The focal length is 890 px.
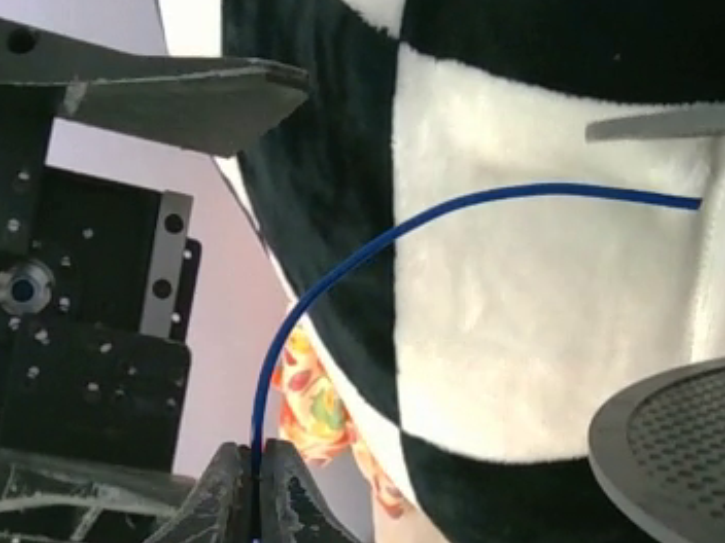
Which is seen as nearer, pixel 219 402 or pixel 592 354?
pixel 592 354

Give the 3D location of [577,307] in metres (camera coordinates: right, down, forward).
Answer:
(0.067, 0.012, 0.287)

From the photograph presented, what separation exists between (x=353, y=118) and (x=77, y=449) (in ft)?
0.454

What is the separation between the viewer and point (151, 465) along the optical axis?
24.7 centimetres

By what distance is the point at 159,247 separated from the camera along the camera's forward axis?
10.31 inches

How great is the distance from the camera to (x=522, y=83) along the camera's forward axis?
24.3cm

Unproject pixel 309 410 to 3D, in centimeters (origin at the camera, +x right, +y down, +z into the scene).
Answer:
(-5.1, 13.2, 83.8)

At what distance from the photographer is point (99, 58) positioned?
21.0cm

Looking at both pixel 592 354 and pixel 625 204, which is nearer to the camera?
pixel 625 204

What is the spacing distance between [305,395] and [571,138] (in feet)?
2.013

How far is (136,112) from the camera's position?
22.4 cm

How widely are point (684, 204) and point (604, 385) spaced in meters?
0.072

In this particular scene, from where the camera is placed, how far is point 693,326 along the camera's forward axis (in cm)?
29.2

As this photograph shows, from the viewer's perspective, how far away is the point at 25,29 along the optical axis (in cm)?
22.3

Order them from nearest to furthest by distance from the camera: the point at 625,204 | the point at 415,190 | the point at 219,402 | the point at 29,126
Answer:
the point at 29,126 → the point at 625,204 → the point at 415,190 → the point at 219,402

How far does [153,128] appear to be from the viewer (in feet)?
0.767

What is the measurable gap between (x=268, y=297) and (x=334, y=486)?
216 mm
